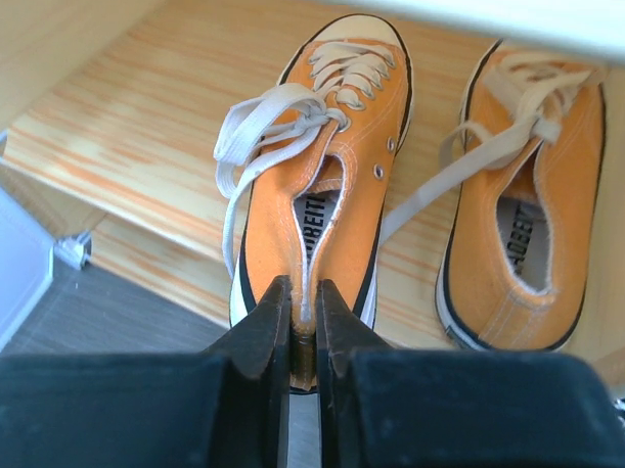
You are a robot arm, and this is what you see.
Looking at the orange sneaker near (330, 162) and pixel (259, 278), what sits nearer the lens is pixel (259, 278).
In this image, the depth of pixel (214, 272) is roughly 39 cm.
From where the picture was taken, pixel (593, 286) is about 18 cm away.
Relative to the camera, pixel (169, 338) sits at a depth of 37 cm.
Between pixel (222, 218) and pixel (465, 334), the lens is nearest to pixel (465, 334).
